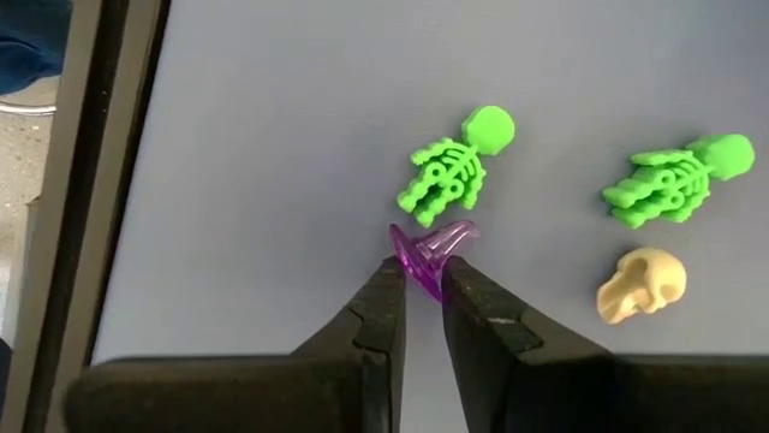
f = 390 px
1. will need to grip the cream skull at (641,285), how wide is it
Give it in cm.
Close to 1.7 cm.
2. Not the pixel distance, the real one: how far is the cream skull at (641,285) from the tiny purple trinket at (428,250), in cm?
Somewhere around 5.8 cm.
3. Need depth of the tiny purple trinket at (428,250) from the camera. Give it in cm.
Close to 10.7 cm.
